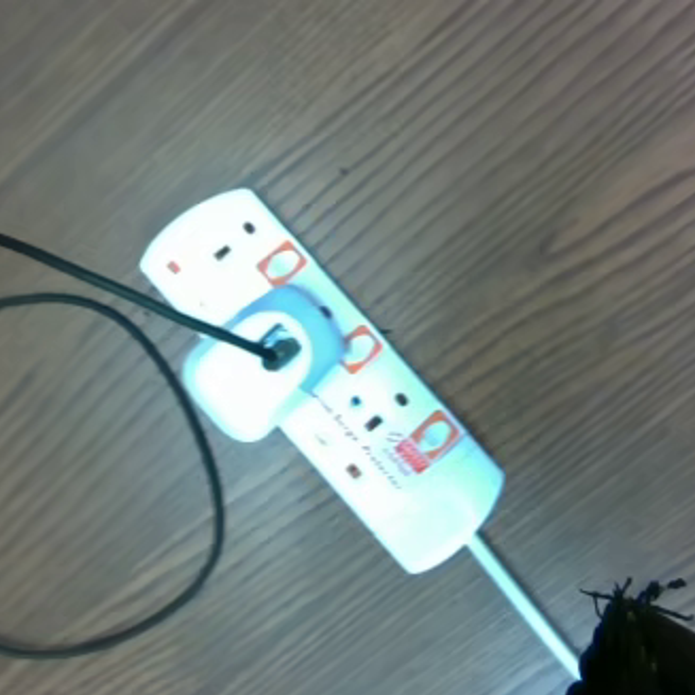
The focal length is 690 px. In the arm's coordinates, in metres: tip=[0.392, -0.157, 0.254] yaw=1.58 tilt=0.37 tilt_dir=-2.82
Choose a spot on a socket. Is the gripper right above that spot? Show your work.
Socket: at (387, 445)
Spot straight below the gripper: (322, 413)
Gap right in the picture ≈ 0.031 m
Gap up in the picture ≈ -0.015 m
Picture right, in the arm's axes = (cos(yaw), sin(yaw)) = (cos(1.58), sin(1.58)) = (-0.009, 1.000)
Picture up, in the arm's axes = (-sin(yaw), cos(yaw)) = (-1.000, -0.009)
Move = gap right · picture right + gap up · picture up = 0.031 · (-0.009, 1.000) + (-0.015) · (-1.000, -0.009) = (0.015, 0.031) m
Goal = tip + move = (0.392, -0.157) + (0.015, 0.031) = (0.407, -0.126) m
Length of the move = √(0.015² + 0.031²) = 0.034 m
Lined up (within 0.02 m)? 0.034 ≥ 0.02, so no
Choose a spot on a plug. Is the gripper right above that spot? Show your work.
Plug: at (247, 390)
Spot straight below the gripper: (322, 413)
Gap right in the picture ≈ -0.031 m
Gap up in the picture ≈ 0.013 m
Picture right, in the arm's axes = (cos(yaw), sin(yaw)) = (cos(1.58), sin(1.58)) = (-0.009, 1.000)
Picture up, in the arm's axes = (-sin(yaw), cos(yaw)) = (-1.000, -0.009)
Move = gap right · picture right + gap up · picture up = -0.031 · (-0.009, 1.000) + 0.013 · (-1.000, -0.009) = (-0.013, -0.031) m
Goal = tip + move = (0.392, -0.157) + (-0.013, -0.031) = (0.379, -0.188) m
Length of the move = √((-0.013)² + (-0.031)²) = 0.034 m
Lined up (within 0.02 m)? 0.034 ≥ 0.02, so no
